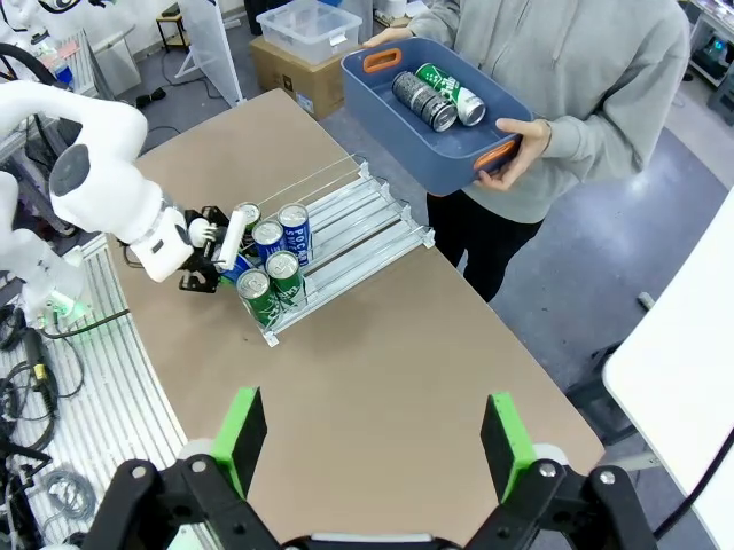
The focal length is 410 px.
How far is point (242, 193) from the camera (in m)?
0.889
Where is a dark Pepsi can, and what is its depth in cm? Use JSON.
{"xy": [294, 214], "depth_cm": 68.2}
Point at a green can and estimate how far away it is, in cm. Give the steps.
Position in the image: (256, 292)
Opposite edges: (246, 304), (274, 292)
Apparent size = √((274 − 246)² + (304 − 292)²) = 30 px
Physical size ≈ 4.9 cm
Depth = focal length × physical size ÷ apparent size = 410 × 4.9 ÷ 30 = 67.0 cm
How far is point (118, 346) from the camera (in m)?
0.860
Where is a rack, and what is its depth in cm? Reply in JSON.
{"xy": [362, 229], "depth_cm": 83.2}
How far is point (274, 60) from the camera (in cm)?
205.8
